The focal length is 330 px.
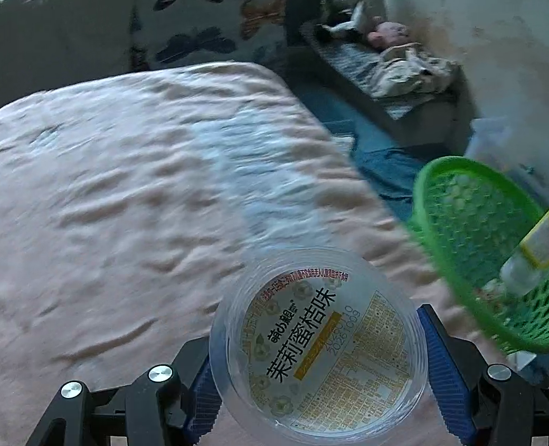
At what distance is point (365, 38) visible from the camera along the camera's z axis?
1.019 meters

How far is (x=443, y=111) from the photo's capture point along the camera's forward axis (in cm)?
90.3

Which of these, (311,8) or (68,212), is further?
(311,8)

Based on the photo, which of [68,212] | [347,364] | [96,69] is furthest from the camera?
[96,69]

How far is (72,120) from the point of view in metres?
0.331

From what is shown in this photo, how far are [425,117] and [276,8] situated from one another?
66.6cm

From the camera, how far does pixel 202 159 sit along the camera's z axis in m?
0.311

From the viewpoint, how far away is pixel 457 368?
0.075 metres

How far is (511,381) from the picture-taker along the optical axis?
0.061 meters

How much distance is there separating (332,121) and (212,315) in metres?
0.899

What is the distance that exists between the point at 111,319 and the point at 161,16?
985 mm

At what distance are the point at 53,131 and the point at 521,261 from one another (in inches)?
19.62

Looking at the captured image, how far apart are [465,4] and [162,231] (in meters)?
1.139

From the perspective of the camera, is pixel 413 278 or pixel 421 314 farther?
pixel 413 278

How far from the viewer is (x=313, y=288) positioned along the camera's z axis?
103 mm

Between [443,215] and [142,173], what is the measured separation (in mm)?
402

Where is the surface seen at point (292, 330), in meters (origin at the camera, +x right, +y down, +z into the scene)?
(0.005, 0.034, 0.099)

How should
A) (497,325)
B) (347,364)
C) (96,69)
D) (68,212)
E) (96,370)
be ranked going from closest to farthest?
(347,364), (96,370), (497,325), (68,212), (96,69)

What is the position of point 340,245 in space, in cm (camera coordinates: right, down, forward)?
(5.4, 1.9, 26.2)

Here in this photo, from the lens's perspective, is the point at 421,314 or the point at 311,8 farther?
the point at 311,8

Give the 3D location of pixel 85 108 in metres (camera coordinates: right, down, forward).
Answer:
(-0.247, -0.143, 0.347)

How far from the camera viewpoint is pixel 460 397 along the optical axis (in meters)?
0.066

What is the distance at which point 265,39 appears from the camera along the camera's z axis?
1.036 metres
